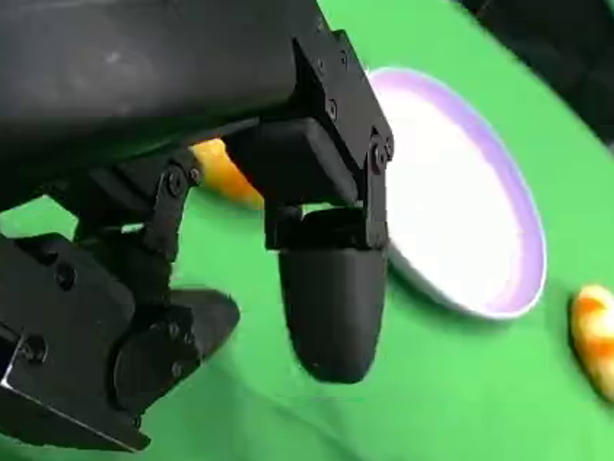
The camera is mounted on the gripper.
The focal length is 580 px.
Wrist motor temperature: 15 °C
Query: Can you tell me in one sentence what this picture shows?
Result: A black robotic gripper hovers over a green surface with a white, purple-rimmed plate and some orange and yellow objects on it.
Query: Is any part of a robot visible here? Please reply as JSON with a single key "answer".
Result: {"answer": "yes"}
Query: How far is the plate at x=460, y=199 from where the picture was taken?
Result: 17.4in
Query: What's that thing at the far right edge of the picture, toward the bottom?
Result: It's a blurry, rounded object with orange and pale yellow colouring, only partly in view.
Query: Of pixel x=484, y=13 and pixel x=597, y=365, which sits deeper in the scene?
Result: pixel x=484, y=13
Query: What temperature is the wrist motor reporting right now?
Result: The wrist motor is reporting 15 °C.
